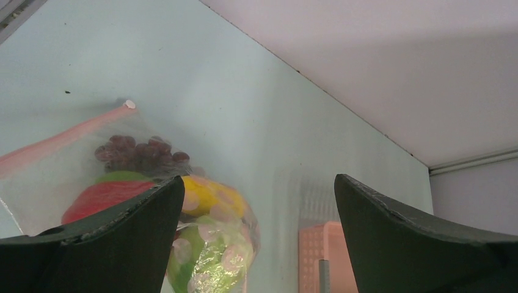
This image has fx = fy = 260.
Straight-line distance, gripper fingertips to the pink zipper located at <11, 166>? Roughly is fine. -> Roughly 298mm
